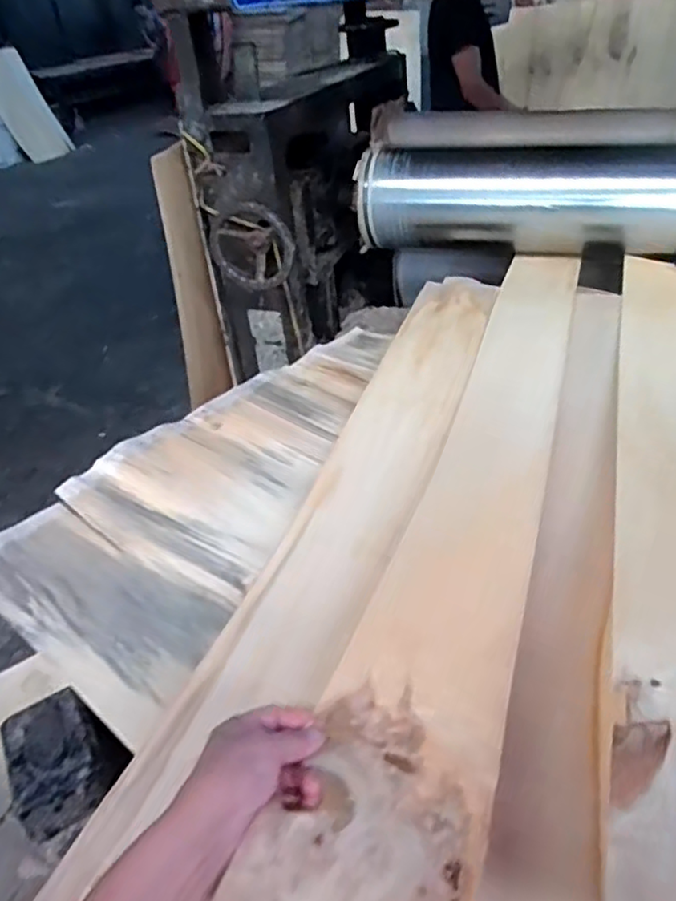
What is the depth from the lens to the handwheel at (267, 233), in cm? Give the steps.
Edge pixels: (252, 201), (252, 292)
Actual size across the view: about 17.2 cm
Size in the image = 292 - 201 = 91 px
Focal length: about 630 px
Depth = focal length * actual size / size in the image = 630 * 17.2 / 91 = 119.1 cm
